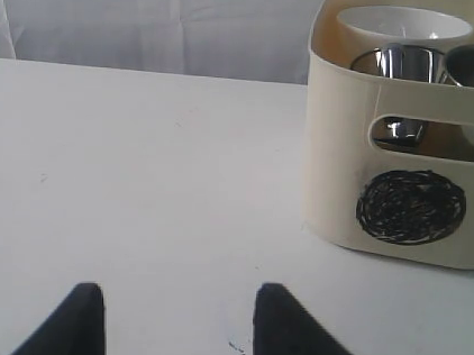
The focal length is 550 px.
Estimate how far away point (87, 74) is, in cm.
79.1
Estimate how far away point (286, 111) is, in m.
0.683
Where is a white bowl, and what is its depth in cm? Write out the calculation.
Location: (372, 26)
Opposite edges: (342, 34), (467, 22)
Size in pixels = √((467 - 342)² + (34 - 22)²) = 126 px
Physical size ≈ 13.0 cm
Depth = focal length · physical size / size in pixels = 550 · 13.0 / 126 = 56.7 cm
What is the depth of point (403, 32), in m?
0.589
